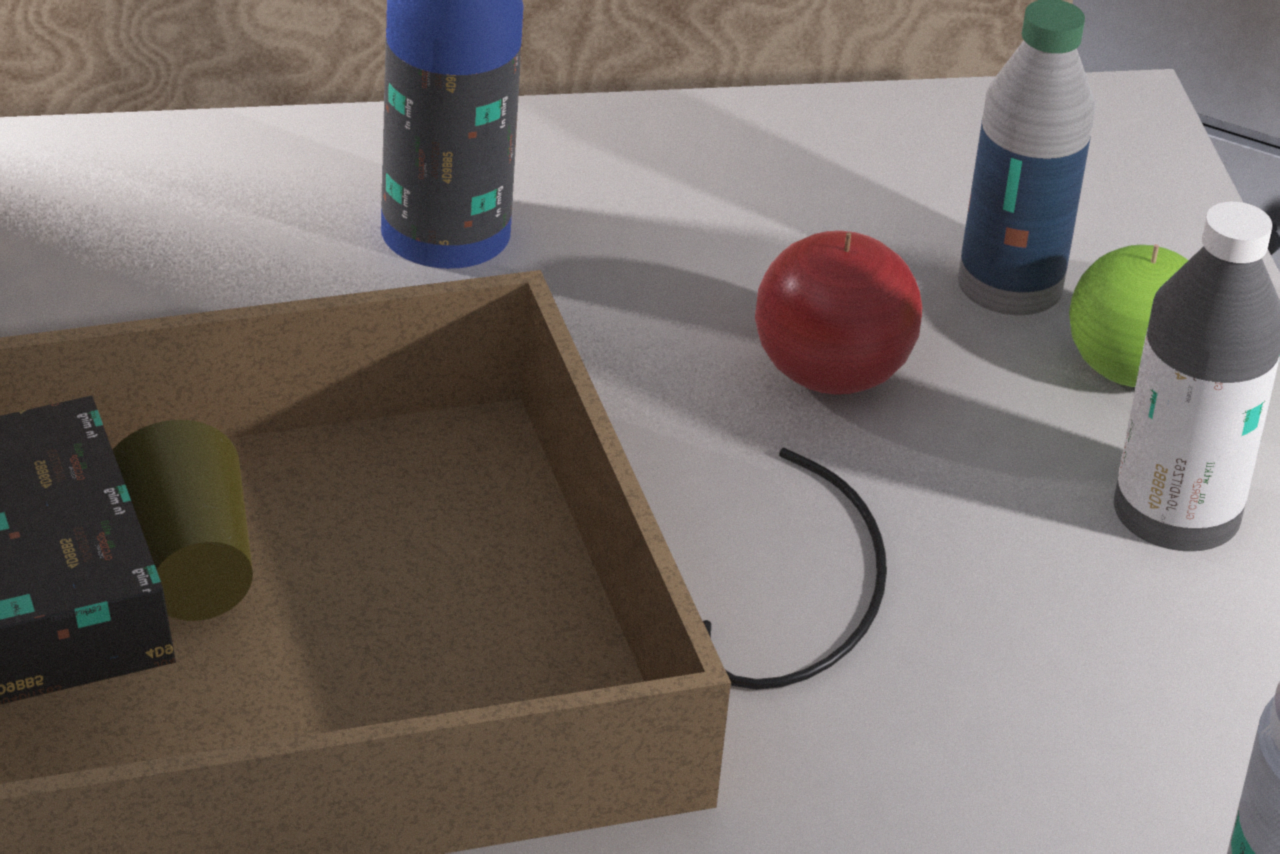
| camera-to-surface at column 599, row 401 distance (feet) | 5.4 |
| depth to the bottle @ column 1029, row 168 (feet) | 5.9 |
| more distant: the cup @ column 190, row 514 or the surface at column 686, row 199 | surface at column 686, row 199 |
| the surface at column 1247, row 189 z distance from camera (feet) | 9.6 |
| the cup @ column 190, row 514 → the bottle @ column 1029, row 168 length (feet) | 1.6 |
